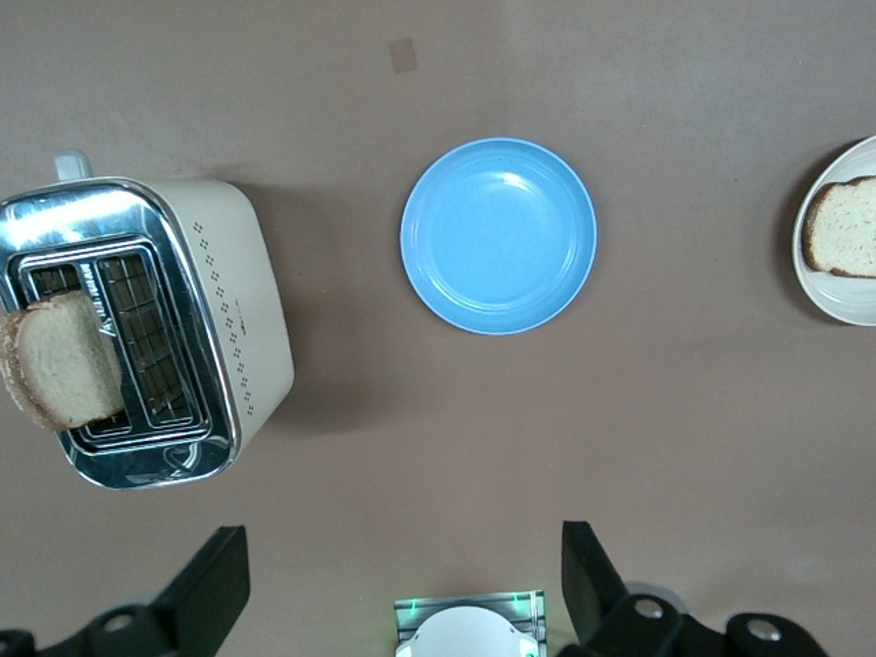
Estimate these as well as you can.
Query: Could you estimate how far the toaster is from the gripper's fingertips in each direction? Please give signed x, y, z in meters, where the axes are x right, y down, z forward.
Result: -0.192, -0.121, 0.223
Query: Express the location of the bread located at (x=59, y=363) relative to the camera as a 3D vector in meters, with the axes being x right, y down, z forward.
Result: -0.282, 0.022, 0.388
